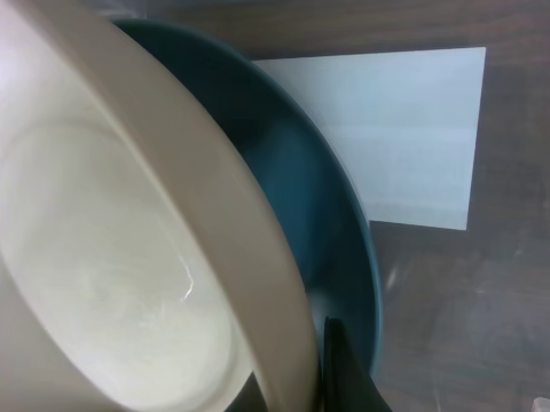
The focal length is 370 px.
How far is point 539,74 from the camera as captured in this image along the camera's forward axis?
13.0cm

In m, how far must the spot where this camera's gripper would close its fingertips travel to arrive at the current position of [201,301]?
0.036

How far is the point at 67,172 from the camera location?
0.123 metres

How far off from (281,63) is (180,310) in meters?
0.117

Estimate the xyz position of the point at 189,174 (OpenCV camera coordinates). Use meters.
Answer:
(-0.015, -0.006, 0.067)

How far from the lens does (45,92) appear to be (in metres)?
0.117

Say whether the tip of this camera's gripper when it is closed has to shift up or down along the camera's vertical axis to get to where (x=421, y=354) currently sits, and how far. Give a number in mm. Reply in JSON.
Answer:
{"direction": "down", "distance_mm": 39}

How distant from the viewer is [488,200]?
0.485ft

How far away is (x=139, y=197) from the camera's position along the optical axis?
0.112 m

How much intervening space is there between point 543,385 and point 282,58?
188 mm

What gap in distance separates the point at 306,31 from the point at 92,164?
10.6cm

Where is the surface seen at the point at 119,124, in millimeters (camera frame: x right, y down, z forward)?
(-25, -13, 62)

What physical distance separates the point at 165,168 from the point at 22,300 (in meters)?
0.140

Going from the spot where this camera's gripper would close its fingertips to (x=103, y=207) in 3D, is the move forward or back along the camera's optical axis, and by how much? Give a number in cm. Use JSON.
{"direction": "forward", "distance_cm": 2.6}

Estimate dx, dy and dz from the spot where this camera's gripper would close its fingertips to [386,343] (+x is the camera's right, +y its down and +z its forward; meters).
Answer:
(0.050, 0.036, 0.090)

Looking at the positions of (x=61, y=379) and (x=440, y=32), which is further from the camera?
(x=61, y=379)

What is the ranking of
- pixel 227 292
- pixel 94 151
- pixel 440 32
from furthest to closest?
pixel 440 32 → pixel 94 151 → pixel 227 292

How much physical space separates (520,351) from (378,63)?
0.141 meters

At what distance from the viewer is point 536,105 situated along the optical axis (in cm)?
13.3

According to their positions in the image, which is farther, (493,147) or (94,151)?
(493,147)

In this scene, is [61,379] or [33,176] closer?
[33,176]

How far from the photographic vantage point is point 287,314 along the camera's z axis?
74 millimetres

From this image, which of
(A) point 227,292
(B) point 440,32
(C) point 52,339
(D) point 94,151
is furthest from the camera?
(C) point 52,339

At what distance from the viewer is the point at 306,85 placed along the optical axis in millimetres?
169

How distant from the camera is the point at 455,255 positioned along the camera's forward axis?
159 millimetres

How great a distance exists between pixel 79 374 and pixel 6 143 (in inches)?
3.87

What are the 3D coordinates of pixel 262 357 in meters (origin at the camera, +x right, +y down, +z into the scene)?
(-0.002, 0.026, 0.064)
